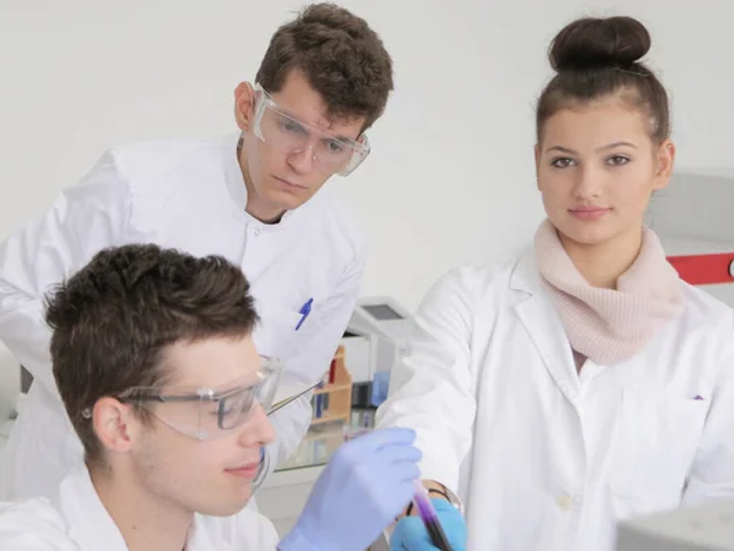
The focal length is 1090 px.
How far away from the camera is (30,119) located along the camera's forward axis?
257 cm

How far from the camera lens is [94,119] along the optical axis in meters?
2.65

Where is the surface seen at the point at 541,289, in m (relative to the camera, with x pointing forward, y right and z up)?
(1.61, 0.26, -0.02)

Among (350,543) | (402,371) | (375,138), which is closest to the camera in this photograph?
(350,543)

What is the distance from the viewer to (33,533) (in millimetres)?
1202

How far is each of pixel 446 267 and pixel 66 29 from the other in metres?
1.28

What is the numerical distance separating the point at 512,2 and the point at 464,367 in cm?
197

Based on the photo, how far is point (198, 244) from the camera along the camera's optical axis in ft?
5.96

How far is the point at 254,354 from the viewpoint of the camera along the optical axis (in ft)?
4.36

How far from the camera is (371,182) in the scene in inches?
121

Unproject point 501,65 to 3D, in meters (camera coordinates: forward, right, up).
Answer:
(3.25, 0.40, 0.63)

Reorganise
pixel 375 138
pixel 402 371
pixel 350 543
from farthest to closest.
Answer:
pixel 375 138, pixel 402 371, pixel 350 543

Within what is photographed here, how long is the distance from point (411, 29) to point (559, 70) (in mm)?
1505

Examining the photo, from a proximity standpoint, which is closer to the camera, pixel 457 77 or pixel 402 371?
pixel 402 371

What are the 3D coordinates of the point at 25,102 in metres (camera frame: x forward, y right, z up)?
(2.55, -0.80, 0.40)

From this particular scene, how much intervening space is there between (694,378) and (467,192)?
177cm

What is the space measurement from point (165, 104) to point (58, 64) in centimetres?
28

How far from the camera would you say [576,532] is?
4.91 feet

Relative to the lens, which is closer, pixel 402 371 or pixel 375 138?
pixel 402 371

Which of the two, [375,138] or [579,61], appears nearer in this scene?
[579,61]

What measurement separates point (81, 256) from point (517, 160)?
1.84 meters

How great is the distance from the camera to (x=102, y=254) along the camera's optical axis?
134 centimetres

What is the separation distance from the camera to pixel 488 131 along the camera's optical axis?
3258 millimetres
